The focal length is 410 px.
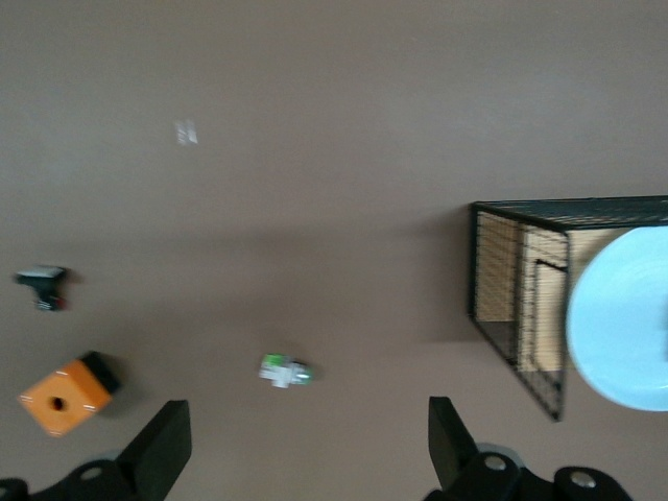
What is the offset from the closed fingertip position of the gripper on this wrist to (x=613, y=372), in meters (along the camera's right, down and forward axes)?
(0.273, 0.049, 0.217)

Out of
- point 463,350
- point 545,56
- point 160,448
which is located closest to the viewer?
point 160,448

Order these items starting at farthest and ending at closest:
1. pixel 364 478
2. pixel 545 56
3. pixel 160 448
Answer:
pixel 364 478 → pixel 545 56 → pixel 160 448

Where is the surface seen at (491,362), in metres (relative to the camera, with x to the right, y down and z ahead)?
(0.215, 0.150, 0.563)

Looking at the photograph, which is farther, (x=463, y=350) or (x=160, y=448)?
(x=463, y=350)

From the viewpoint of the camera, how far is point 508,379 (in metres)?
0.567

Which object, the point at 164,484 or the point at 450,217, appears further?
the point at 450,217

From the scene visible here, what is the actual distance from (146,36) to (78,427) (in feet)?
1.877

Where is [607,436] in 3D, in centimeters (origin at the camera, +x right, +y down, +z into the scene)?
(39.0, 26.2, 57.8)

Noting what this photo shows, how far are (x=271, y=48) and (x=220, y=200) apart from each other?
0.655 ft

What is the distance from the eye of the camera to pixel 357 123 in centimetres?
50.5

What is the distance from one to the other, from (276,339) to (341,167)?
254mm

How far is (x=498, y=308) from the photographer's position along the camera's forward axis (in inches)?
19.20

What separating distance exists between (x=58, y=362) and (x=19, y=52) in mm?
424

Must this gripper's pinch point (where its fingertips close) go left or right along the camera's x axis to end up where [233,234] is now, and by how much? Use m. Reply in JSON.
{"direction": "left", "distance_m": 0.129}

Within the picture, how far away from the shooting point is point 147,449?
0.116 m

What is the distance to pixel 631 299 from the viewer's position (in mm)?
378

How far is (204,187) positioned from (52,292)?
26.2 centimetres

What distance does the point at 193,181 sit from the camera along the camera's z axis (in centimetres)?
52.9

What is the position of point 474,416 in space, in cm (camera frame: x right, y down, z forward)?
(19.8, 23.4, 58.1)

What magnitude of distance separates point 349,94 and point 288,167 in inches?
4.63

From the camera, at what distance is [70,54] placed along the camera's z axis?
503mm

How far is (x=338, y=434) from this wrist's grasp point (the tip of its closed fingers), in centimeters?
47.8

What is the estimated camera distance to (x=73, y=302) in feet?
1.881

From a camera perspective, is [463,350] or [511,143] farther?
[463,350]

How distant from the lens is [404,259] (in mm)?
538

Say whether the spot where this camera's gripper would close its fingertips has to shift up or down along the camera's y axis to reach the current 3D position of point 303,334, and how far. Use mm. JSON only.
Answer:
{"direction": "down", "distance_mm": 49}
